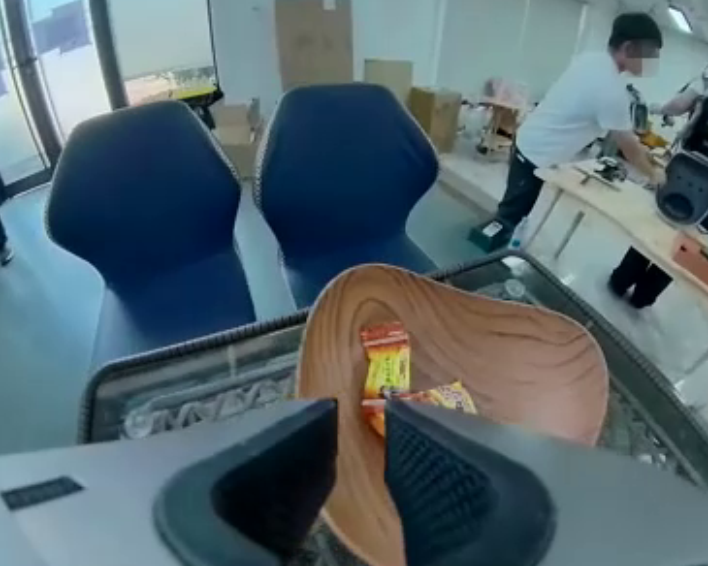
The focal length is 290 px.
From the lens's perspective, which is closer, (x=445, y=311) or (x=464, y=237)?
(x=445, y=311)

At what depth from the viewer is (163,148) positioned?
0.543m

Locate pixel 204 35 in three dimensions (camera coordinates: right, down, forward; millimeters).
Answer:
(-1404, -2236, 1997)

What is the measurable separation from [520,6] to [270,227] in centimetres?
463.5

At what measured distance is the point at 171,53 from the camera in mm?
2002

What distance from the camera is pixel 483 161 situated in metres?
3.098

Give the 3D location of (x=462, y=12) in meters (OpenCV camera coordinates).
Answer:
(1.236, -3.116, 2.453)

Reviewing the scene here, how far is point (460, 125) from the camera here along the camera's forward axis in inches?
132.86

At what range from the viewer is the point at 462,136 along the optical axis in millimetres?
3514

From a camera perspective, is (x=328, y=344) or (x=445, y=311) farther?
(x=445, y=311)

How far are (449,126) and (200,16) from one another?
283.1 cm

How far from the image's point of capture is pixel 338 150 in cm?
60.0

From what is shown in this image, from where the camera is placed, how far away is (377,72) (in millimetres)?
2623

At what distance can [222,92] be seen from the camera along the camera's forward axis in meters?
2.242

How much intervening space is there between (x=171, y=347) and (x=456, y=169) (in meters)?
3.173

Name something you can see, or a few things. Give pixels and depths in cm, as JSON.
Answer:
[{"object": "wooden bowl", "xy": [514, 355], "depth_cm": 25.7}]

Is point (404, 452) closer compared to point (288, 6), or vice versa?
point (404, 452)

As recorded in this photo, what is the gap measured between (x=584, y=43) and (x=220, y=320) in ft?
21.144
